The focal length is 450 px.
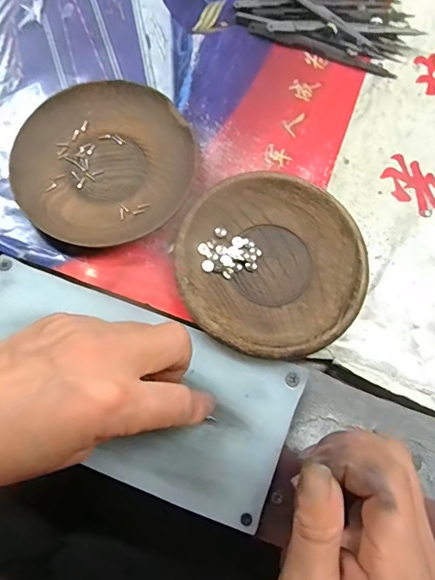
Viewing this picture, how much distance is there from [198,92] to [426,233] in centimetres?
18.1

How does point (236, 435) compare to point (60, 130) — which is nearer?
point (236, 435)

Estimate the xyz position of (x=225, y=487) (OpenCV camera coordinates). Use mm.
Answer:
(4, 109, 251)

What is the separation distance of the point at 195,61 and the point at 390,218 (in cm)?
17.7

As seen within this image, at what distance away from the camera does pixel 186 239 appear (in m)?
0.275

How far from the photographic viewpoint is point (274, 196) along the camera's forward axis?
28.6 centimetres

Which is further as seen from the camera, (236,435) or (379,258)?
(379,258)

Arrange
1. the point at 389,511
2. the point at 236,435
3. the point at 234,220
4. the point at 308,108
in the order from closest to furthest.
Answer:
the point at 389,511, the point at 236,435, the point at 234,220, the point at 308,108

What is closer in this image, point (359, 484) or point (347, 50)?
point (359, 484)

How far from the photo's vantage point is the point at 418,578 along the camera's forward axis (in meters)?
0.176

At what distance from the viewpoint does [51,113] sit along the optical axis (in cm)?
30.4

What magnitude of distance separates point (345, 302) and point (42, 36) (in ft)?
0.950

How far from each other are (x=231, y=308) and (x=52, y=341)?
0.350 feet

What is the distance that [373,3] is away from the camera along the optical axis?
31.2 centimetres

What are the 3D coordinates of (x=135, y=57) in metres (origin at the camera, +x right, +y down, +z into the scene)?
(-0.059, -0.167, 0.326)

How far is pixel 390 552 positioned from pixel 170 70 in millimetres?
315

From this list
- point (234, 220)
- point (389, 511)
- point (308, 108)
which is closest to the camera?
point (389, 511)

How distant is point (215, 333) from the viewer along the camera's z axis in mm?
259

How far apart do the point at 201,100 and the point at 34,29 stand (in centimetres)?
13.8

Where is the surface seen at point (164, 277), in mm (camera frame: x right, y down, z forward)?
(-33, -8, 285)

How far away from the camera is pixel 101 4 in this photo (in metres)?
0.337

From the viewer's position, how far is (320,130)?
308 millimetres

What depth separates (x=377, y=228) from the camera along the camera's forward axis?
0.290 meters
